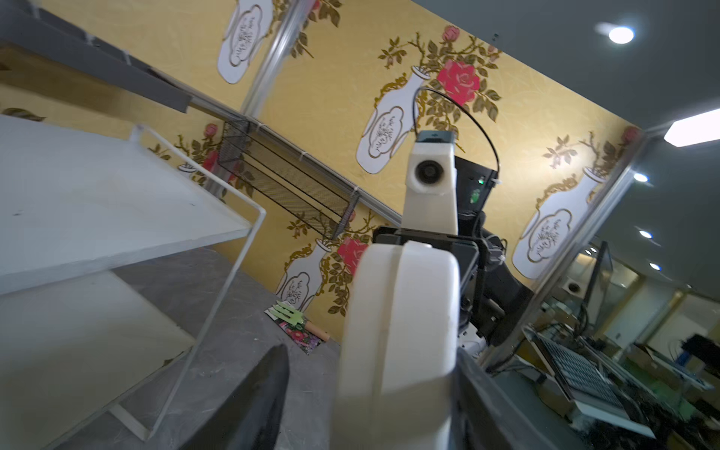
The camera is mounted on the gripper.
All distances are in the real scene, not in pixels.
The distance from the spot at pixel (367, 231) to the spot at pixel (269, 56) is 61.1 cm.
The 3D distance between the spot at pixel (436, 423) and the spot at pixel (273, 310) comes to 72.4 cm.
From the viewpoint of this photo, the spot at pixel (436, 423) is 7.5 cm away.
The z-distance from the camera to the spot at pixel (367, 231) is 81.6 cm.
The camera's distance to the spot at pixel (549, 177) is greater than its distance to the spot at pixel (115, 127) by 17.2 cm.
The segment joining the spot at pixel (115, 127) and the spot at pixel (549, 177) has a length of 108.9 cm.
